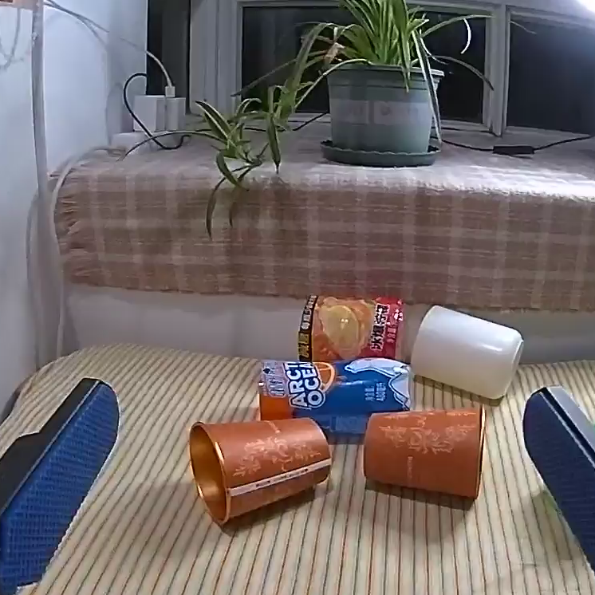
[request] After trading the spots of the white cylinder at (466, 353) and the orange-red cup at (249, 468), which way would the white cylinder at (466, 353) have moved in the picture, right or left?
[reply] left
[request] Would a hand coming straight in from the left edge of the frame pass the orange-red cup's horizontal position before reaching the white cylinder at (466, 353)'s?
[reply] yes
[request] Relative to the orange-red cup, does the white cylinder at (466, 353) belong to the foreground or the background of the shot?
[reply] the background
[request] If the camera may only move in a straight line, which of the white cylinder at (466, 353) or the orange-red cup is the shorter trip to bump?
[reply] the orange-red cup
